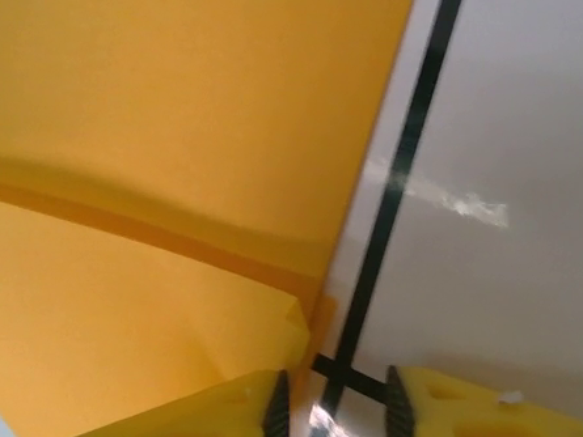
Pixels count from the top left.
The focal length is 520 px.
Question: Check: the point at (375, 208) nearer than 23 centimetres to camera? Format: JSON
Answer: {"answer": true}

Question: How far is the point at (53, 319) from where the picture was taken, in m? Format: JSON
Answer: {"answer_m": 0.135}

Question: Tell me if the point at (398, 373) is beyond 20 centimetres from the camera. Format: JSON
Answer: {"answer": false}

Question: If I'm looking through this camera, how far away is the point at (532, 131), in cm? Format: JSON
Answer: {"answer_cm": 8.3}

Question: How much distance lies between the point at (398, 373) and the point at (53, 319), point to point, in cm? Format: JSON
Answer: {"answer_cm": 9.1}

